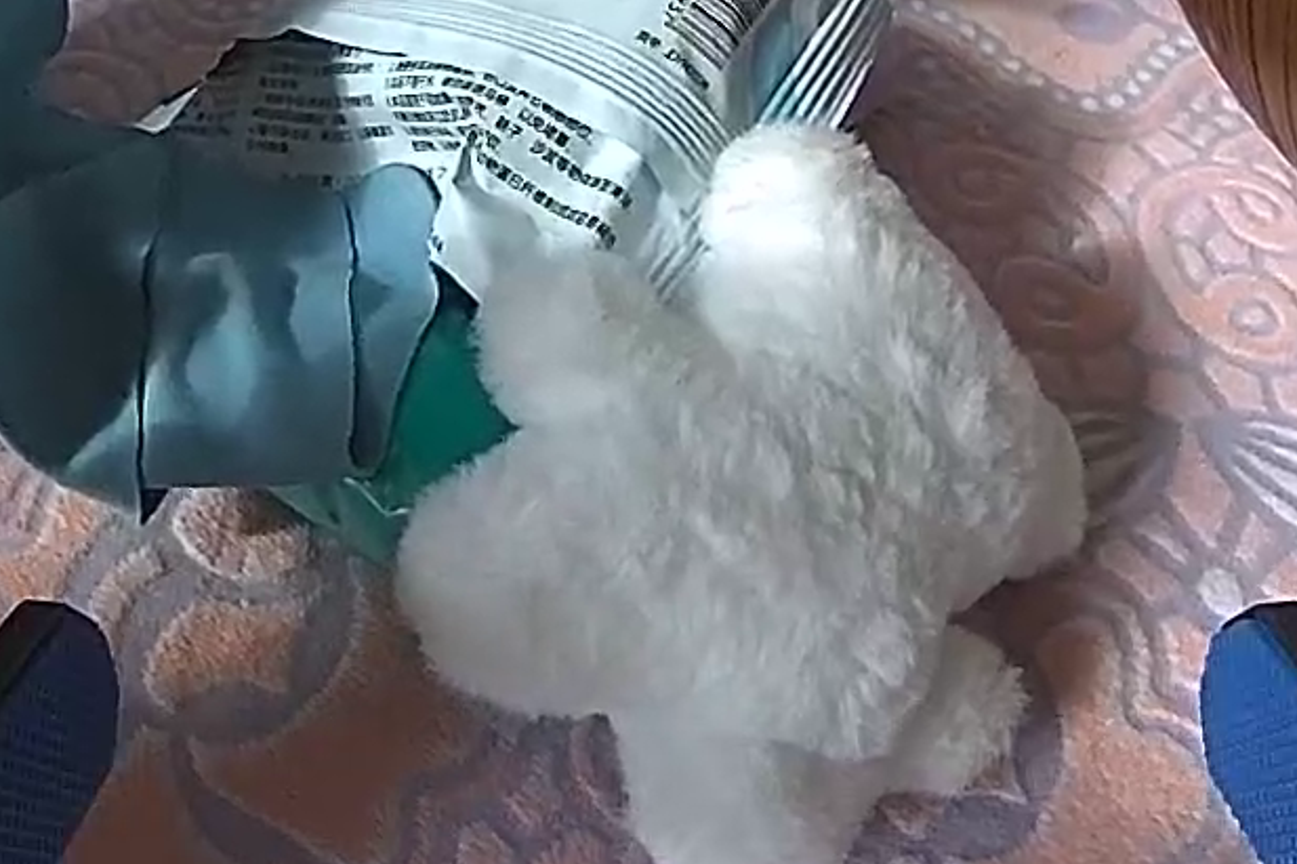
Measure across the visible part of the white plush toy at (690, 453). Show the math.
Physical size: about 7.8 cm
Opposite edges: (557, 255), (916, 789)
Size in the image = sqrt((916 - 557)^2 + (789 - 255)^2) = 643 px
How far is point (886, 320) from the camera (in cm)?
15.9
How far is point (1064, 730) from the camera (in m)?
0.164
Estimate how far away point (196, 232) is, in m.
0.188
